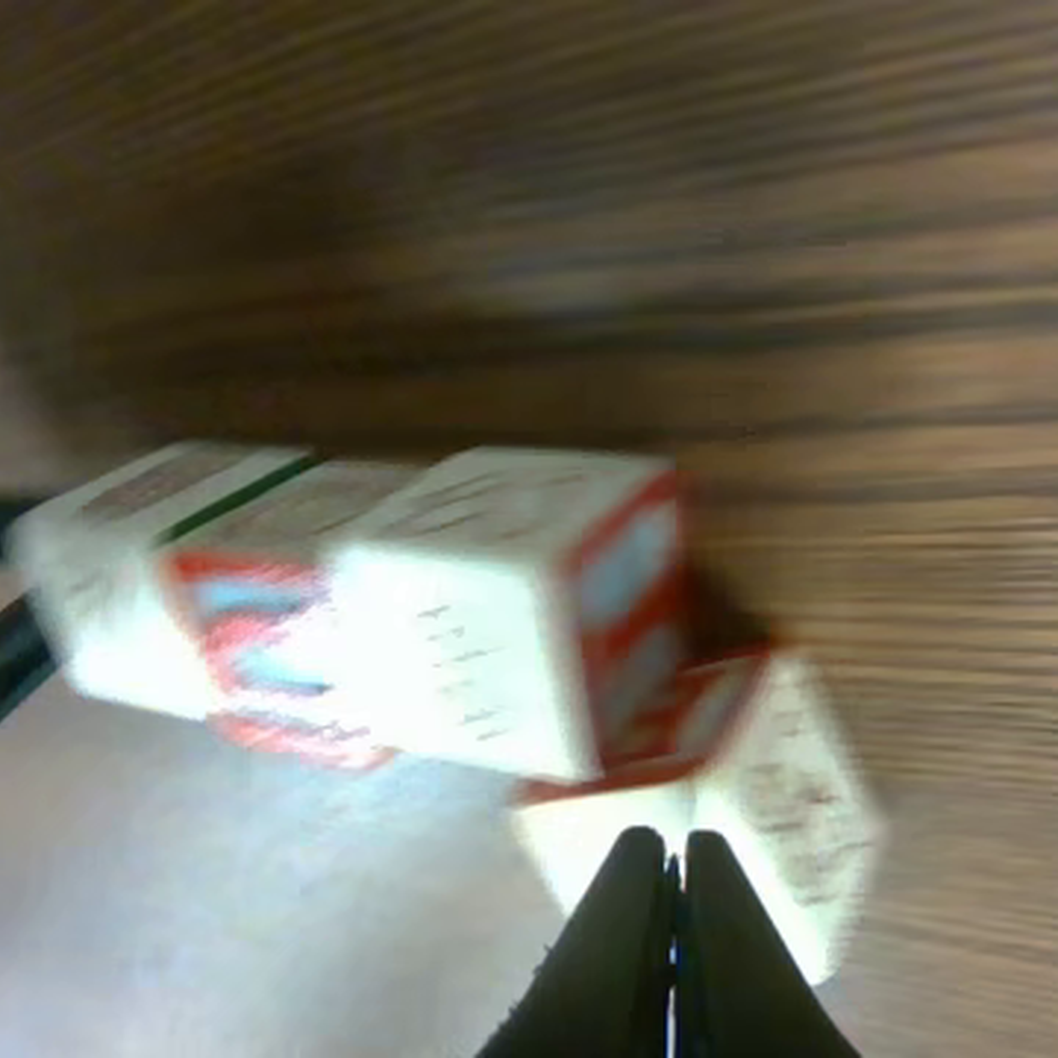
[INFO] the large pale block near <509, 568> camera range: 3.9 in
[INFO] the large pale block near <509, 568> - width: 1.6 in
